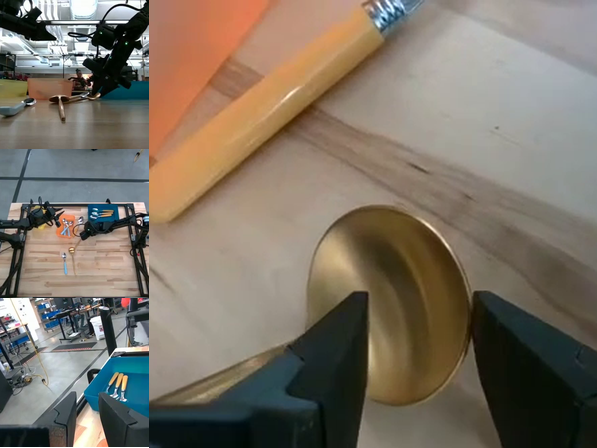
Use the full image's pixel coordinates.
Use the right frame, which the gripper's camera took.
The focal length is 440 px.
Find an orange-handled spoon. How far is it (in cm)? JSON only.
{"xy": [264, 101], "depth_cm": 13.3}
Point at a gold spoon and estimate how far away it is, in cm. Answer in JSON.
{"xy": [392, 303], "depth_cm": 10.8}
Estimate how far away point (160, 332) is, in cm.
14.4
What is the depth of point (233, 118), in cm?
13.5
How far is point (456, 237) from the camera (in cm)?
11.9
